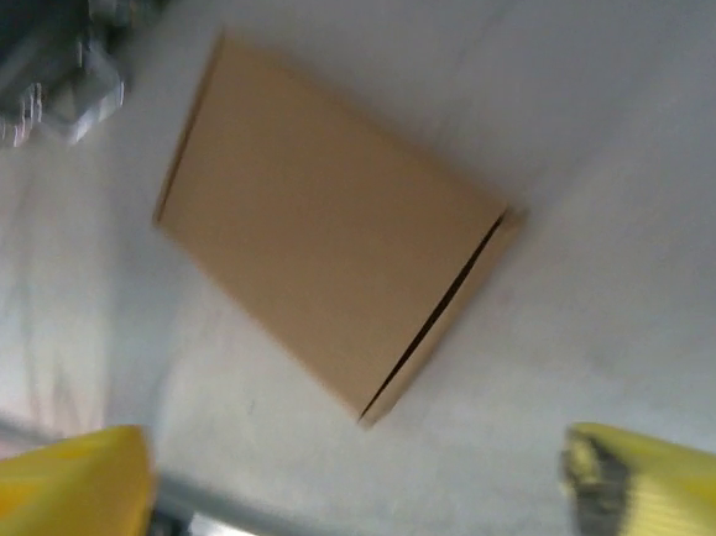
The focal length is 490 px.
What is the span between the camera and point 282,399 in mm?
351

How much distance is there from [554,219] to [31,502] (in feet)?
0.775

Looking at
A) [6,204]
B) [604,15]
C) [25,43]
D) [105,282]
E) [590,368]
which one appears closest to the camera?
[604,15]

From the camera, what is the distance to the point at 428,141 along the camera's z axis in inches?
10.65

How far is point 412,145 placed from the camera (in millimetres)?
275

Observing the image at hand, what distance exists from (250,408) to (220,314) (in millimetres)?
75

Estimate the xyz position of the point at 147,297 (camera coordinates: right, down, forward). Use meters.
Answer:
(-0.179, 0.025, 0.410)

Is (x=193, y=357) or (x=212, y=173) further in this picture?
(x=193, y=357)

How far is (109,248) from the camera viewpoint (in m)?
0.427

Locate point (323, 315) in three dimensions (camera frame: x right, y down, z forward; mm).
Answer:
(-19, 26, 269)

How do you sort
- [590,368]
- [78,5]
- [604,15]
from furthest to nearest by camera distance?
[78,5] → [590,368] → [604,15]

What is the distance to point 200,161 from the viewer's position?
300 millimetres

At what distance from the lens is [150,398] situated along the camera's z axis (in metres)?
0.429

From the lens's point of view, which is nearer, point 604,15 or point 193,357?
point 604,15

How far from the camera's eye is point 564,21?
0.230 meters

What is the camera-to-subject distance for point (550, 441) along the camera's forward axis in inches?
10.26

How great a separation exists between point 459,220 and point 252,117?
0.134 meters

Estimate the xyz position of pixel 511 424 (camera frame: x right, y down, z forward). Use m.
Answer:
(0.085, 0.087, 0.270)

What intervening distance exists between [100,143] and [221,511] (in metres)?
0.331

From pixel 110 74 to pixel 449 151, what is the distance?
27.4 centimetres

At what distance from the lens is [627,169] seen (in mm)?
226

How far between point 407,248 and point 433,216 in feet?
0.068

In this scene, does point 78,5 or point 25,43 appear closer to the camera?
point 78,5
